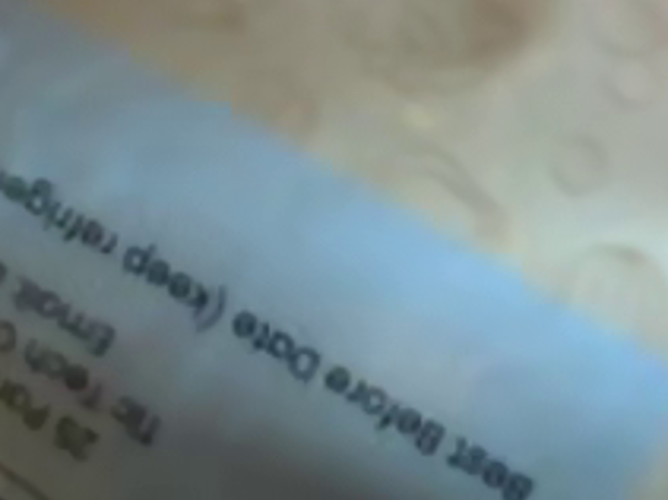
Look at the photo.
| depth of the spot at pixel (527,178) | 71mm |
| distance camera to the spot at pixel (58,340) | 69mm |
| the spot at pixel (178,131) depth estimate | 69mm |
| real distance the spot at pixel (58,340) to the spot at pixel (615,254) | 38mm |
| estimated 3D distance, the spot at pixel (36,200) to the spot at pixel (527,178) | 33mm |
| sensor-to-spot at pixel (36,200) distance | 69mm |
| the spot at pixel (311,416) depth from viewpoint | 69mm |
